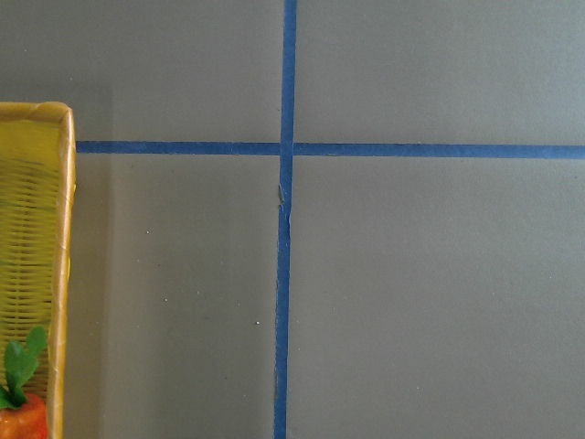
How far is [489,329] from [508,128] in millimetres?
160

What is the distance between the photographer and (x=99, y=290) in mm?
350

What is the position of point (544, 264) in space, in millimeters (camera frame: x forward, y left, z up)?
(333, -198, -37)

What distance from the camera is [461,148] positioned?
0.336 m

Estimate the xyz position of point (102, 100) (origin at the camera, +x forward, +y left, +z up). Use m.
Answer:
(0.350, 0.158, 0.098)

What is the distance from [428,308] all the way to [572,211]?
5.35 inches

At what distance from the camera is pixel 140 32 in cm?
34.8

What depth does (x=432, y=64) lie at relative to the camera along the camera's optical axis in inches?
13.20

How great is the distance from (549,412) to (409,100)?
0.890 ft

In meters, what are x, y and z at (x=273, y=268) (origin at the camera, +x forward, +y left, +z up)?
(0.344, 0.016, -0.041)

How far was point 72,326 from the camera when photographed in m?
0.351

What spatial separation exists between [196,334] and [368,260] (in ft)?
0.503

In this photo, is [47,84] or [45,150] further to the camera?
[47,84]

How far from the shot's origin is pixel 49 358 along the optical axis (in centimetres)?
28.8

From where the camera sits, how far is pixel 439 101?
13.21 inches

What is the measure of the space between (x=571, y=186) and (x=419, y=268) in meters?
0.135

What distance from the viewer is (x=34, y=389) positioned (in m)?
0.332

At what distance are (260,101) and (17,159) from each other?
201mm

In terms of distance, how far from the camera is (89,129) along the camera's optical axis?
35.0 centimetres
